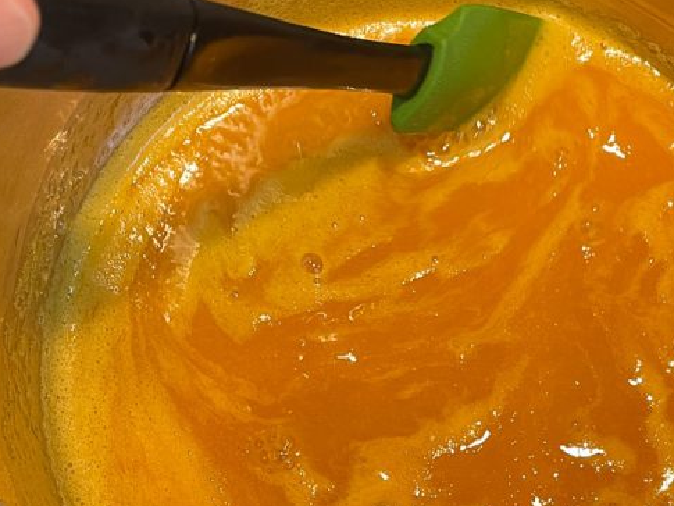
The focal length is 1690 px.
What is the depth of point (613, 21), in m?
0.41
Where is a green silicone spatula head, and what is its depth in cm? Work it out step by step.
Position in the image: (464, 67)
Endpoints: (399, 132), (519, 11)
Size in the image = √((519 − 399)² + (132 − 11)²) = 170 px
Real size ≈ 4.0 cm
Depth = focal length × real size / size in the image = 1690 × 4.0 / 170 = 39.8 cm
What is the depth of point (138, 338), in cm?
40.3
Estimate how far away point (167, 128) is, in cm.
42.0
